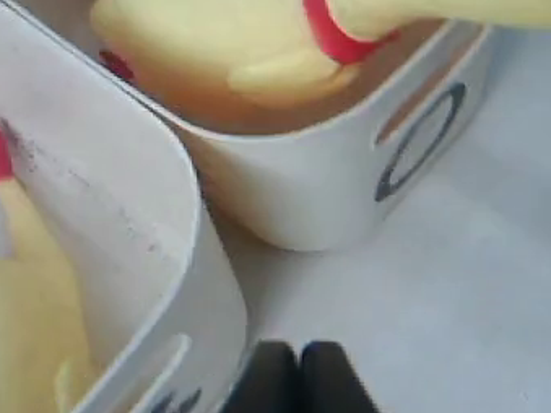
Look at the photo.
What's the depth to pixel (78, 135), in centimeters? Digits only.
37.4
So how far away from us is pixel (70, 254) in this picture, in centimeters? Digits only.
42.2
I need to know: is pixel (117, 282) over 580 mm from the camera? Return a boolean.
false
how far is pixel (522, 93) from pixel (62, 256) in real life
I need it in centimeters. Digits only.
25.5
